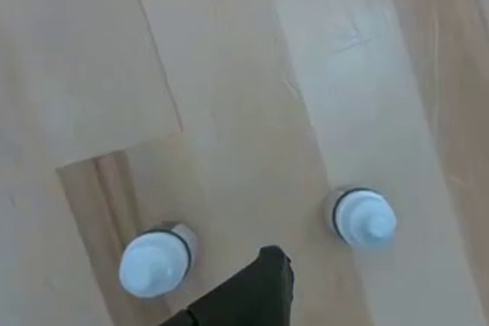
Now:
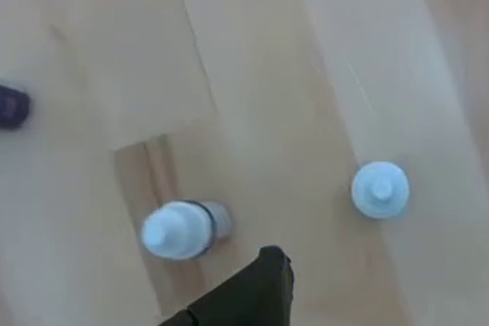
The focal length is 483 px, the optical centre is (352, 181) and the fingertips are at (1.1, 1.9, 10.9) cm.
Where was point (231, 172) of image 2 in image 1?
[198, 193]
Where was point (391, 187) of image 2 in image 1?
[368, 210]
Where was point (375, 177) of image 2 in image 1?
[351, 201]
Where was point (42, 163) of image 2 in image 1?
out of view
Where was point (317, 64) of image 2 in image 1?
[290, 82]
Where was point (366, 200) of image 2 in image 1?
[340, 221]
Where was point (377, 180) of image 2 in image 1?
[353, 203]
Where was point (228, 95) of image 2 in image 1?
[194, 111]
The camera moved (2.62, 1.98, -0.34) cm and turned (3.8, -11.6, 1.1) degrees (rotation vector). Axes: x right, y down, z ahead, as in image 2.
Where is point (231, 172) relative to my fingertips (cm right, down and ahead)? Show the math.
Same point in image 1: (198, 193)
Lens distortion: small
Without the rotation = (198, 193) rotated by (-3.8, 11.6, -1.1) degrees = (301, 226)
Shift in x = 301 - 231 = 70 px
Pixels from centre = 301 - 352 = -51 px
Depth = (focal length * move right - pixels from centre * move ahead) / shift = (483 * 2.62 - (-51) * (-0.34)) / 70 = (1265.46 - 17.34) / 70 = 1248.12 / 70 = 17.8 cm
Right of the camera = (x - centre x) * depth / focal length = (231 - 352) * 17.8 / 483 = -4.5 cm
Down from the camera = (y - centre y) * depth / focal length = (172 - 181) * 17.8 / 483 = -0.3 cm
Offset = (right, down, depth) - fingertips = (-4.5, -0.3, 17.8) - (1.1, 1.9, 10.9) = (-5.6, -2.2, 6.9) cm
Would the fingertips close on that exact spot? no
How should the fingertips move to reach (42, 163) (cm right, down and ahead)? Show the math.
Same point in image 1: out of view, so can't triangulate
Depth by eye ≈ 18.1 cm
Right of the camera ≈ -11.8 cm
Down from the camera ≈ -0.7 cm
Offset = (right, down, depth) - fingertips = (-11.8, -0.7, 18.1) - (1.1, 1.9, 10.9) = (-12.9, -2.6, 7.2) cm
Would the fingertips close on that exact spot? no
